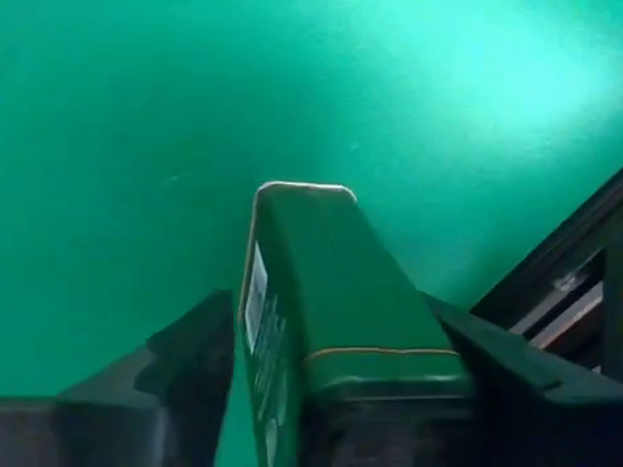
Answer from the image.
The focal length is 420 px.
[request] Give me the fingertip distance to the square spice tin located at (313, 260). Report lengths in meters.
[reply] Approximately 0.022 meters
